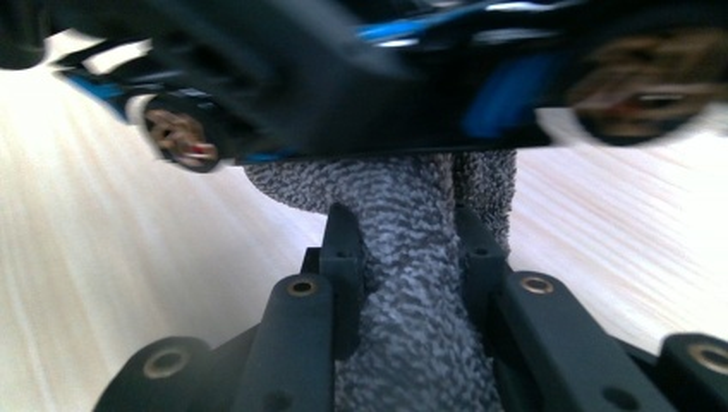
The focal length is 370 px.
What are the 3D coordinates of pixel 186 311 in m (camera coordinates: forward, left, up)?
(0.170, 0.081, -0.048)

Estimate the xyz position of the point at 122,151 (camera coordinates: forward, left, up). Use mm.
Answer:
(245, 159, 37)

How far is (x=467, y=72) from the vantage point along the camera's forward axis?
0.054 meters

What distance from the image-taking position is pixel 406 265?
0.078 metres

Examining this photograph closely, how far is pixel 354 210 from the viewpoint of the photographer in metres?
0.089

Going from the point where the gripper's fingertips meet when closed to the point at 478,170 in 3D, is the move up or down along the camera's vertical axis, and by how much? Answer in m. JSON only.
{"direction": "up", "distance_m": 0.018}

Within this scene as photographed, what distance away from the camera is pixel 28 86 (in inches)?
12.34

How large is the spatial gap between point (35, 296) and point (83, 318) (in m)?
0.035

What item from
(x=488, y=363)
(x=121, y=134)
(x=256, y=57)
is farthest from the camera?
(x=121, y=134)

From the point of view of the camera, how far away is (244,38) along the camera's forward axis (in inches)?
2.04

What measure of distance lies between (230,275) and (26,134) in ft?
0.731

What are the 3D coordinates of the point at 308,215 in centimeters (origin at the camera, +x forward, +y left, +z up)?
(19.4, 2.8, -0.4)

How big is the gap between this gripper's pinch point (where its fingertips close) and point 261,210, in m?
0.108

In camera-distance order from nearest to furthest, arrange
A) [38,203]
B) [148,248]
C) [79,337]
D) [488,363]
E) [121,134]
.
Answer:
[488,363] → [79,337] → [148,248] → [38,203] → [121,134]

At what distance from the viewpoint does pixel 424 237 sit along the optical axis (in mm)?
80

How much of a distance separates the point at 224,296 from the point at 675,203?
0.214m

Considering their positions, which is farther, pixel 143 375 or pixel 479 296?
pixel 479 296

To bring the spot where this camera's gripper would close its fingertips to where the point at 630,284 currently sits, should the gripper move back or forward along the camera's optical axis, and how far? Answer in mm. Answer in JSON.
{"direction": "forward", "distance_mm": 40}

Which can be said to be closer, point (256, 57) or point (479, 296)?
point (256, 57)

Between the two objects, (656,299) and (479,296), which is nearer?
(479,296)

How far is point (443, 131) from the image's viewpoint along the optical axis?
63 millimetres

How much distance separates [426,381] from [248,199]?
0.530 feet

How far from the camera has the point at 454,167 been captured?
0.096 metres

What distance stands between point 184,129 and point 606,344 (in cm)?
9.2

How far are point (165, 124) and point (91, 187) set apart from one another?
18.5 cm

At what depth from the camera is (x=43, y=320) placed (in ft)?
0.581

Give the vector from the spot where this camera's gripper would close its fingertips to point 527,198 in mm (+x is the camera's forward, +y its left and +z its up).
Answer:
(71, -72, 13)
